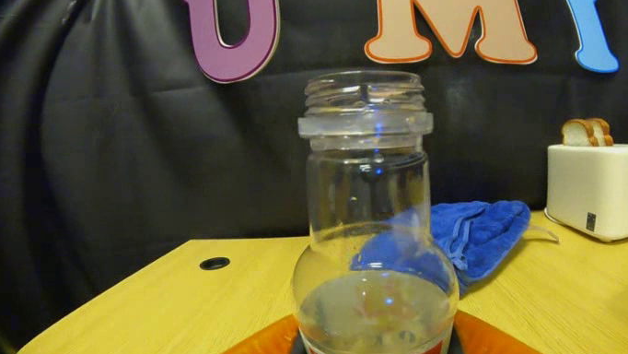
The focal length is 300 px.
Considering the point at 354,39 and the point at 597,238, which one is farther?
the point at 354,39

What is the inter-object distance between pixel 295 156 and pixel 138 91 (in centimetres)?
38.5

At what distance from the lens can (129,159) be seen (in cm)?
54.3

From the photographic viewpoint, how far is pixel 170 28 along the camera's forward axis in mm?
495

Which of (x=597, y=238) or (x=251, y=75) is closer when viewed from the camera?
(x=597, y=238)

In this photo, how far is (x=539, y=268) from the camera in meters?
0.26

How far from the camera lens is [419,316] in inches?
3.12

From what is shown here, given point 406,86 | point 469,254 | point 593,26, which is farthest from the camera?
point 593,26

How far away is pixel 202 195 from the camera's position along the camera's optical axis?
54.6 cm

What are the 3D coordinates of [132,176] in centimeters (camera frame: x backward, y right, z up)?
(-54.8, -39.6, 0.3)

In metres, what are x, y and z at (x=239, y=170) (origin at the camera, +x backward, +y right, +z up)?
(-0.525, -0.136, 0.014)

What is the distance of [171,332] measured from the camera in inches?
9.93

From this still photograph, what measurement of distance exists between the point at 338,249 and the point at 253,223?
0.48 metres

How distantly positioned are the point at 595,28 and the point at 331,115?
2.431 ft

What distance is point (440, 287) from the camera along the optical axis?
85 millimetres

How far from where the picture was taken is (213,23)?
1.566ft

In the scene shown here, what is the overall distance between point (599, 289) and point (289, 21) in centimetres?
62.9
